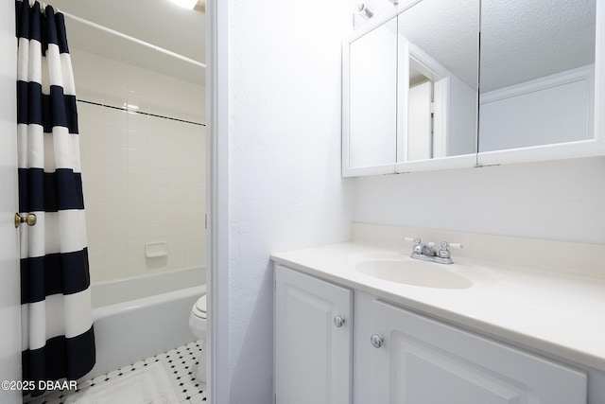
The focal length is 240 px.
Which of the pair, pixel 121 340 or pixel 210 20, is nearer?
pixel 210 20

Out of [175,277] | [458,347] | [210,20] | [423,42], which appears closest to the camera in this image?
[458,347]

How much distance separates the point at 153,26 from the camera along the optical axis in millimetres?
1660

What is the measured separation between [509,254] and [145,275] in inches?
98.5

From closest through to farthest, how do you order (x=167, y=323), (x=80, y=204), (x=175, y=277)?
1. (x=80, y=204)
2. (x=167, y=323)
3. (x=175, y=277)

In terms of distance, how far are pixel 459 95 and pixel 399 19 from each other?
461mm

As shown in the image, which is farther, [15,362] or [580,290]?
[15,362]

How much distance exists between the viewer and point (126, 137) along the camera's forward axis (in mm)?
2049

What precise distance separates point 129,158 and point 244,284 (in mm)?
1819

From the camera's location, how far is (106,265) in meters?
1.97

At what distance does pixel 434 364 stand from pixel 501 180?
0.72m

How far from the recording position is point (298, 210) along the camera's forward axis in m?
1.10

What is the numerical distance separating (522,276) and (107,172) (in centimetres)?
262

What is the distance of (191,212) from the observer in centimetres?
245

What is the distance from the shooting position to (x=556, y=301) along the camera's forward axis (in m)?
0.56

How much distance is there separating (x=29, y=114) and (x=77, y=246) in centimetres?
67

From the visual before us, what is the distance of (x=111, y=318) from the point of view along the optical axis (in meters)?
1.45

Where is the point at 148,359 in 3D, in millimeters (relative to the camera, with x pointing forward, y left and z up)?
(1568, 991, -1012)

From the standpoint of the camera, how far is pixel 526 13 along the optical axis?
31.0 inches

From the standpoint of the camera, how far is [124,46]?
1803mm

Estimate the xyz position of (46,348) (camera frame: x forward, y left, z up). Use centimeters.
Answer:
(121, 127, -73)

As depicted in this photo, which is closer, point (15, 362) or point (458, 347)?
point (458, 347)

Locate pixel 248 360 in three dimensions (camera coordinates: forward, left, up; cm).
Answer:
(96, 21, -62)
